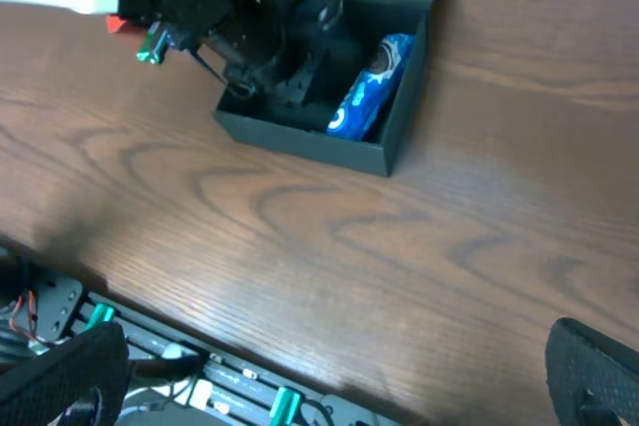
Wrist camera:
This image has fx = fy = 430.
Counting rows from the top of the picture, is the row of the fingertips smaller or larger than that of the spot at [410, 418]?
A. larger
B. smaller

B. smaller

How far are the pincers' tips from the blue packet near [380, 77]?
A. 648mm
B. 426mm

B. 426mm

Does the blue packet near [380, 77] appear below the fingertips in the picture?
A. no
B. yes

A. no

